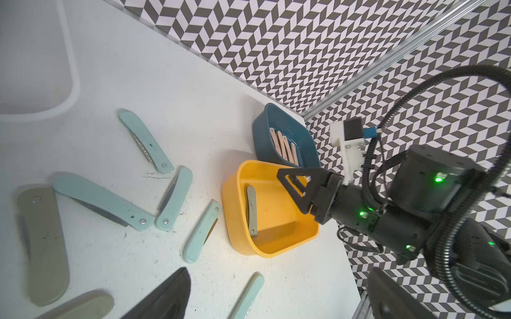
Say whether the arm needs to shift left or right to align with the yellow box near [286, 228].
My answer: right.
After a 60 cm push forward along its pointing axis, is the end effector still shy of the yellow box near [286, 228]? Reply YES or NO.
NO
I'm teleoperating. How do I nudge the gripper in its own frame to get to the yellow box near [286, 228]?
The gripper should go 4.1 cm to the right, 23.8 cm down and 27.9 cm forward.
